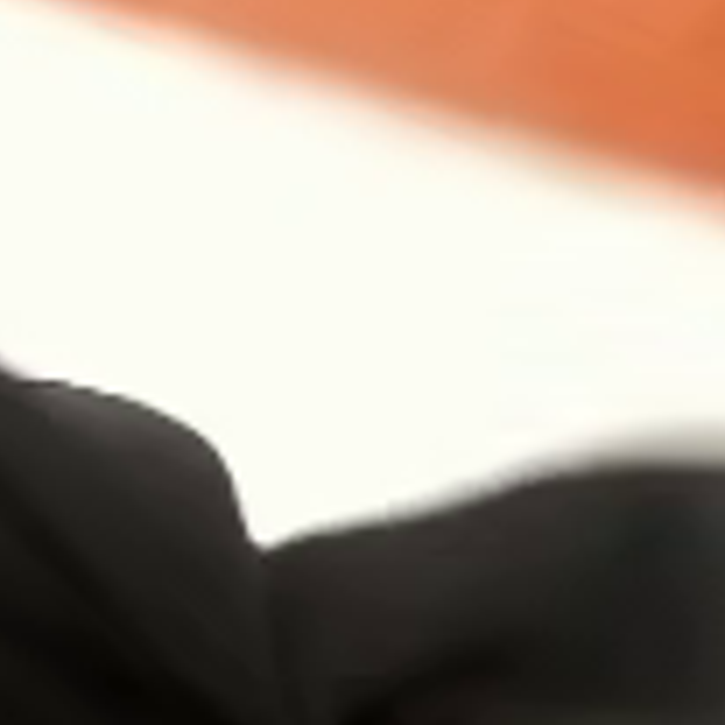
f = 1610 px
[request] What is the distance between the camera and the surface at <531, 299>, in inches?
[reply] 26.3 in
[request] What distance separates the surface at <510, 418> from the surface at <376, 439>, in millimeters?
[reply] 54 mm
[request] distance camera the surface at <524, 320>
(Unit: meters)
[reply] 0.663 m
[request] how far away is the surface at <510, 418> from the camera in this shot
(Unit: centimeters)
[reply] 64.5 cm
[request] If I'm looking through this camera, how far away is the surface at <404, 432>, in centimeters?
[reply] 64.6 cm
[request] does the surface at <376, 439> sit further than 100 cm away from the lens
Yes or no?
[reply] No
